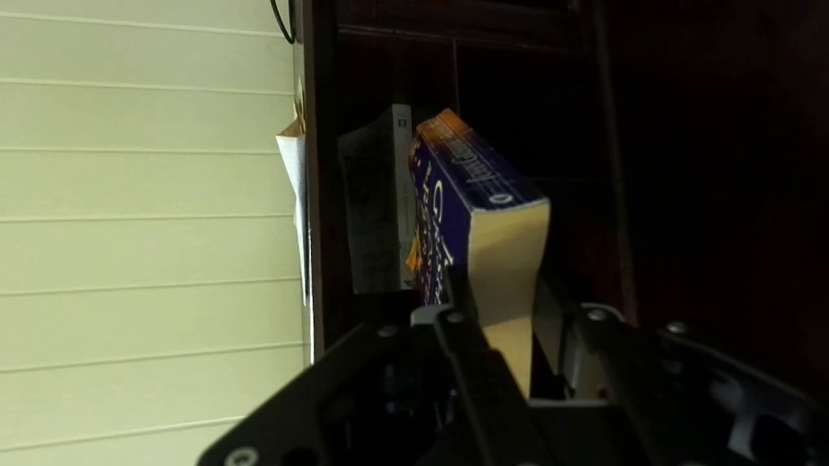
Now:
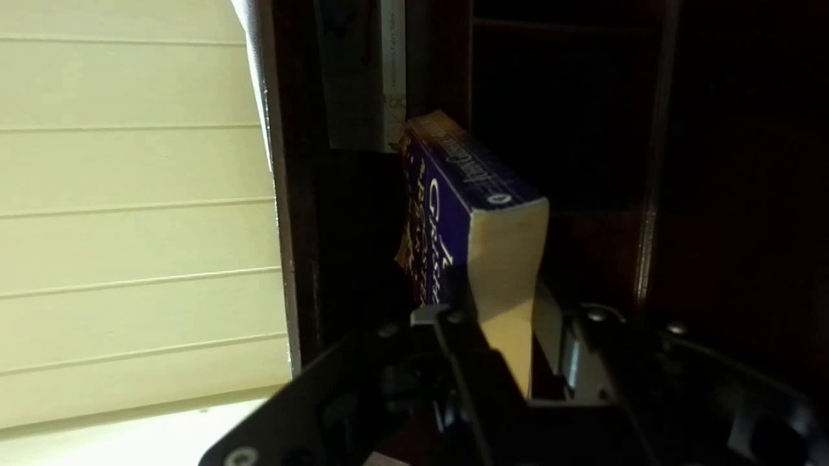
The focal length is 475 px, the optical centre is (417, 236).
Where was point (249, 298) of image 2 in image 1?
hidden
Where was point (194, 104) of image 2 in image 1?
[241, 263]
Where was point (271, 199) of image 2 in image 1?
[300, 344]
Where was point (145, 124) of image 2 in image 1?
[198, 281]
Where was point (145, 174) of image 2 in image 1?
[193, 324]
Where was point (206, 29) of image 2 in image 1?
[256, 204]
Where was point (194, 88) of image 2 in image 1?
[242, 250]
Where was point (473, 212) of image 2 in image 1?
moved
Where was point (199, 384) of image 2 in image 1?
out of view
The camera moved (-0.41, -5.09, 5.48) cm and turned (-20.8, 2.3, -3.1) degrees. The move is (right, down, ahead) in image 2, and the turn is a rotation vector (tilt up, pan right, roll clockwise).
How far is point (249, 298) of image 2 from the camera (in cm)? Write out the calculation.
Match in image 1: hidden, so can't triangulate
Depth ~ 55.9 cm
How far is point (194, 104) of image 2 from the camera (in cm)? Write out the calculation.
Match in image 1: (241, 263)
Lens distortion: small
Without the rotation = (241, 263) rotated by (20.8, -2.3, 3.1) degrees = (213, 74)
Shift in y = 74 - 104 = -30 px
Pixels from centre = 74 - 236 = -162 px
Depth = (focal length * move down - pixels from centre * move ahead) / shift = (475 * (-5.09) - (-162) * 5.48) / (-30) = (-2417.75 - (-887.76)) / (-30) = -1529.99 / (-30) = 51.0 cm
